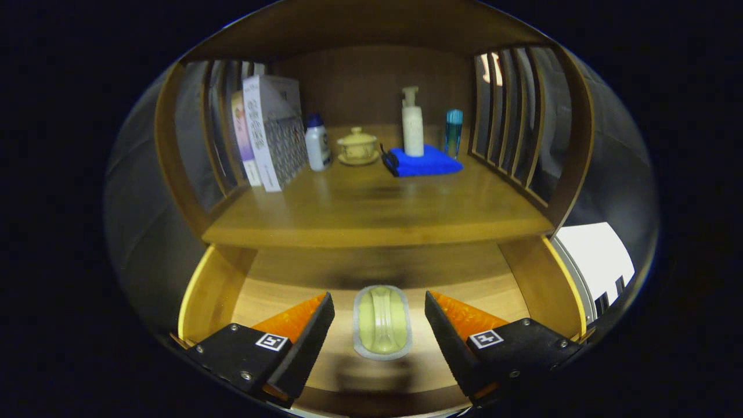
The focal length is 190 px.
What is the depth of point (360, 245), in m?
0.207
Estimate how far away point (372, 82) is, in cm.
34.3
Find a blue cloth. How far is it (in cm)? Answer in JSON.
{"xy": [426, 161], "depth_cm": 34.2}
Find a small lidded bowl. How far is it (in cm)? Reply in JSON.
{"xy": [357, 145], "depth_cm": 33.5}
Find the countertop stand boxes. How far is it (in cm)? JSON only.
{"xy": [273, 136], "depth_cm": 25.6}
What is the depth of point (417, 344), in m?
0.191
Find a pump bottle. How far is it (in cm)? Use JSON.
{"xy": [413, 123], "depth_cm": 34.4}
